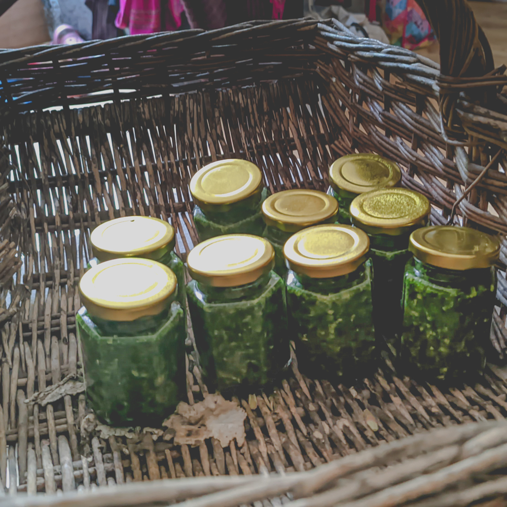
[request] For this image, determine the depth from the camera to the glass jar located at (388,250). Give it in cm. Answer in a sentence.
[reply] The depth of the glass jar located at (388,250) is 50.5 cm.
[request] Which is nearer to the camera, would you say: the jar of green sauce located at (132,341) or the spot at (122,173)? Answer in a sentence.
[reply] Checking the jar of green sauce located at (132,341) against the spot at (122,173), the one with less depth is the jar of green sauce located at (132,341).
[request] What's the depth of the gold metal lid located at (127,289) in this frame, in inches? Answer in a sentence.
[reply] In camera coordinates, the gold metal lid located at (127,289) has a depth of 17.6 in.
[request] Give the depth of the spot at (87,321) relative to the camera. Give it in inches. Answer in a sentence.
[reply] The depth of the spot at (87,321) is 17.9 in.
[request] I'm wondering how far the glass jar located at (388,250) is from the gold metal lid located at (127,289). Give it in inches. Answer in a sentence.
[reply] A string stretched from the gold metal lid located at (127,289) to the glass jar located at (388,250) would measure 6.5 in.
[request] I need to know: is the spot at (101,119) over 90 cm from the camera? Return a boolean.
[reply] False
